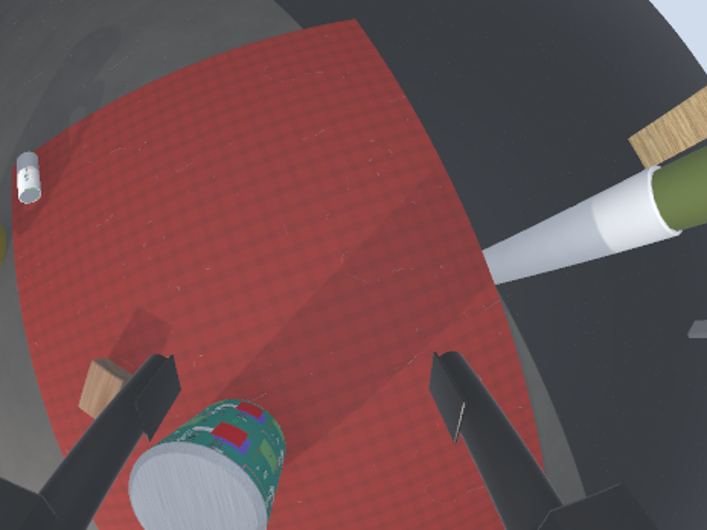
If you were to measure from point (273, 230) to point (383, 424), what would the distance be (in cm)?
17.0

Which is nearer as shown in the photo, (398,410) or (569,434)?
(398,410)

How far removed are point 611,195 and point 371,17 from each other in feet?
4.395

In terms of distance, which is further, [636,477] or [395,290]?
[636,477]

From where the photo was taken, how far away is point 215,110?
271mm

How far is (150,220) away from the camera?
24.8 cm

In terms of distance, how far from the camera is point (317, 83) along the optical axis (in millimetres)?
285

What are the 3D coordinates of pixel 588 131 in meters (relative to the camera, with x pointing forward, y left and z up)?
(1.256, -1.097, 0.629)

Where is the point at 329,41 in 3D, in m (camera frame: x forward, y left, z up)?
(0.297, 0.019, 0.226)

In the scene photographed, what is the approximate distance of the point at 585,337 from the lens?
1.079 m

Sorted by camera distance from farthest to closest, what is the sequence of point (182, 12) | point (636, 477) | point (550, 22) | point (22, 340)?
point (550, 22), point (636, 477), point (182, 12), point (22, 340)

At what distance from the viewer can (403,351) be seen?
251 mm

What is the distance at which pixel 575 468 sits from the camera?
249 millimetres

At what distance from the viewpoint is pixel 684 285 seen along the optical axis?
1.200 metres

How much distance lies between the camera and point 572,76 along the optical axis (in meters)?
1.317

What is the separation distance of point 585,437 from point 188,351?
1.438 m

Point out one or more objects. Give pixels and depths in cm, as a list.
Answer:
- block [102,386]: 19.9 cm
- can [211,483]: 12.2 cm
- battery [28,177]: 22.0 cm

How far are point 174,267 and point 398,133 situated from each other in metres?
0.217
